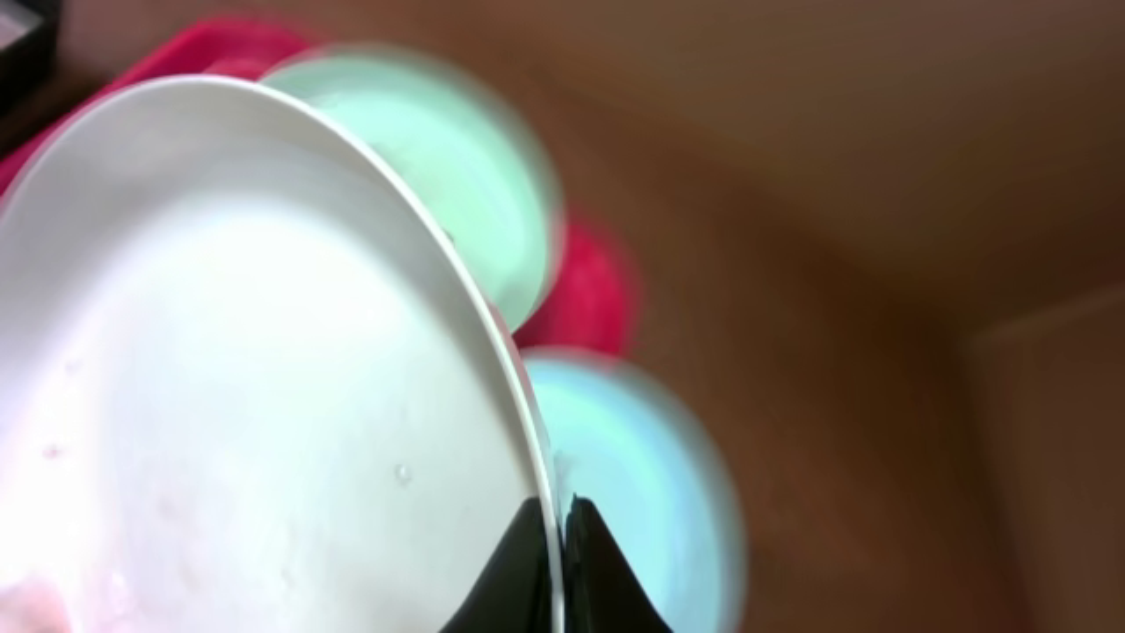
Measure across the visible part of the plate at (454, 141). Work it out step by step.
Physical span ≈ 18.8 cm
Edges: (340, 51), (554, 262)
Apparent span = √((554 - 340)² + (262 - 51)²) = 301 px
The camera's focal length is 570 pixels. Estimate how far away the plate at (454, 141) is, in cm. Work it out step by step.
Depth = focal length × physical span / apparent span = 570 × 18.8 / 301 = 35.6 cm
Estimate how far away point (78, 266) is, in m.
0.126
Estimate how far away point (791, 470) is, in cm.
42.0
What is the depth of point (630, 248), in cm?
42.8
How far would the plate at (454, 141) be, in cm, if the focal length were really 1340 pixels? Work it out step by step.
Depth = focal length × physical span / apparent span = 1340 × 18.8 / 301 = 83.7 cm
